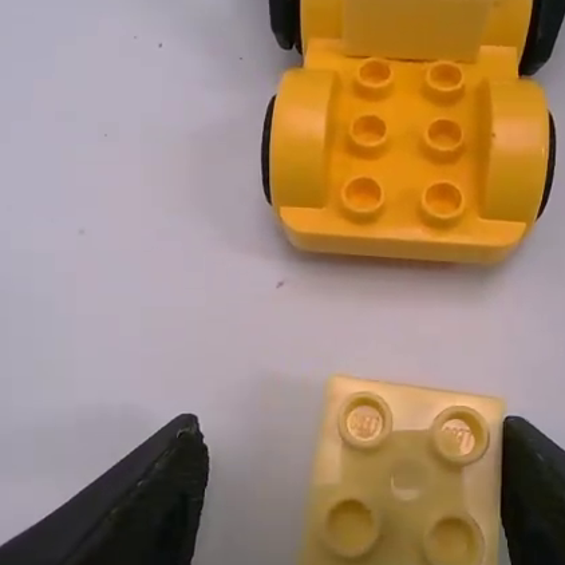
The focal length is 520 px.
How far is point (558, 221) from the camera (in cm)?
13.1
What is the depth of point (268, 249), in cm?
13.0
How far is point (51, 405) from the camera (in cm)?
11.7
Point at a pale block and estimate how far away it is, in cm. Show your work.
Position in the image: (406, 482)
Edges: (312, 473), (501, 479)
Size in pixels = sqrt((501 - 312)^2 + (479 - 473)^2) = 189 px
Real size: about 3.2 cm
Distance = focal length * real size / size in pixels = 520 * 3.2 / 189 = 8.8 cm
